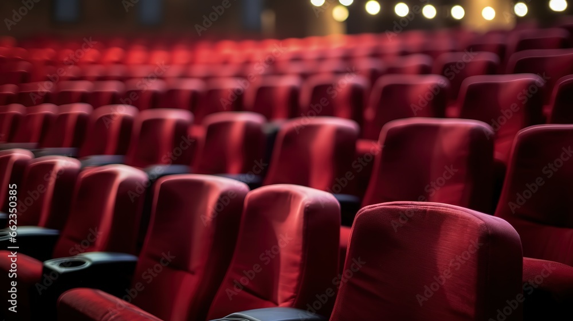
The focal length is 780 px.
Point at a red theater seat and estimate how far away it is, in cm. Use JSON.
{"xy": [314, 153], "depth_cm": 386.2}
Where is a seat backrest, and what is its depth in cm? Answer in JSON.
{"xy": [433, 163], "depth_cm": 327.6}
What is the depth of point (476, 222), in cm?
222.0
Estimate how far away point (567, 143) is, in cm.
287.2
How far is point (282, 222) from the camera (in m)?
2.851
